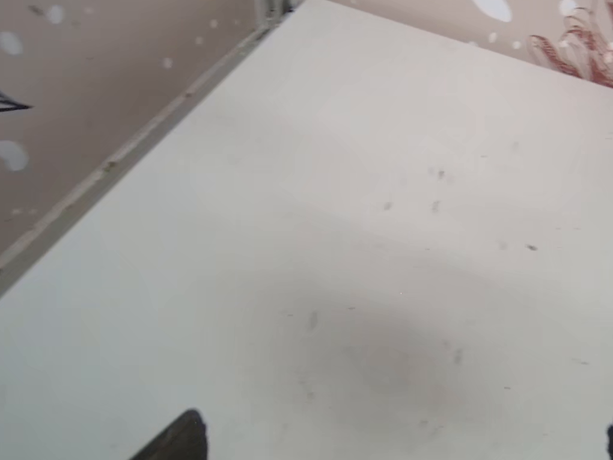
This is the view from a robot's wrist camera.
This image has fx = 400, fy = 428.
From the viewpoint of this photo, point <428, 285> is 0.29 meters away.
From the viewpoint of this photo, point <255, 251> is 0.32 meters away.
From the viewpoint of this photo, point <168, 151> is 0.38 meters away.
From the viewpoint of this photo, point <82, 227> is 0.34 meters away.
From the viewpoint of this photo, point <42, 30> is 0.35 meters away.
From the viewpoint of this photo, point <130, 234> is 0.33 meters away.
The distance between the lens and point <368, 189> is 0.34 meters.
